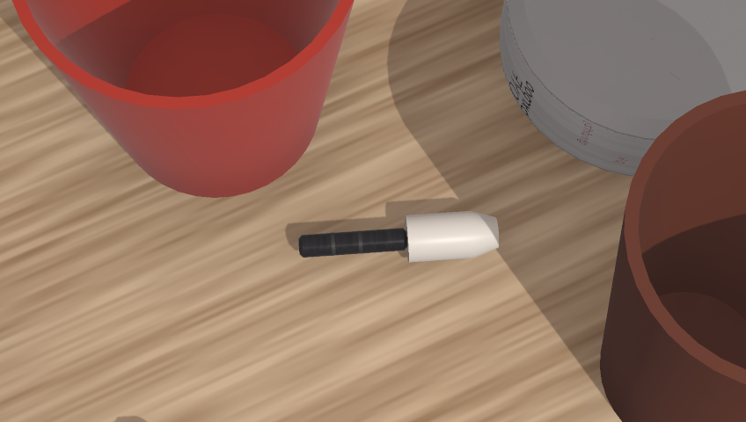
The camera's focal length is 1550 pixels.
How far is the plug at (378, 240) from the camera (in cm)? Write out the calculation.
Real size: about 5.5 cm
Endpoints: (299, 246), (498, 232)
Size in pixels = sqrt((498 - 299)^2 + (246 - 232)^2) = 199 px
Depth = focal length * real size / size in pixels = 1550 * 5.5 / 199 = 42.8 cm
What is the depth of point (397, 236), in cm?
42.6
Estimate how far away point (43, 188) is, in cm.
44.1
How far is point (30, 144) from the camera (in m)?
0.446
